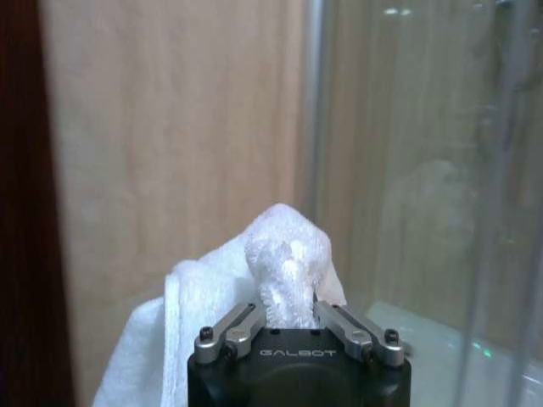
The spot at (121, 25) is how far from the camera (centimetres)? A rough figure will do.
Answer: 33
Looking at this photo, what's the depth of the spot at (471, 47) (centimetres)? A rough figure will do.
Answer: 49
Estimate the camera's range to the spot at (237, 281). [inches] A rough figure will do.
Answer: 7
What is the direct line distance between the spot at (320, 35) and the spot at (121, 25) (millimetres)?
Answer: 444
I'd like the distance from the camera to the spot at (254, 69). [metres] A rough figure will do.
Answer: 0.50
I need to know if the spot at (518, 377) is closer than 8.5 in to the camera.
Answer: no
